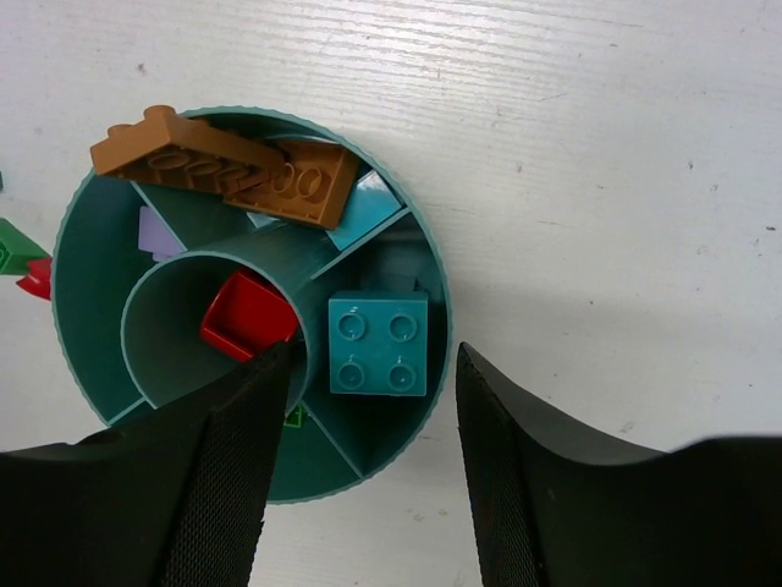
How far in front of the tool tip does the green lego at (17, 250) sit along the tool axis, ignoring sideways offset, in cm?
10.5 cm
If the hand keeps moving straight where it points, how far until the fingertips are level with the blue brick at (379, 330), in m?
0.007 m
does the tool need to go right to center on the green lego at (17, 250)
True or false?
false
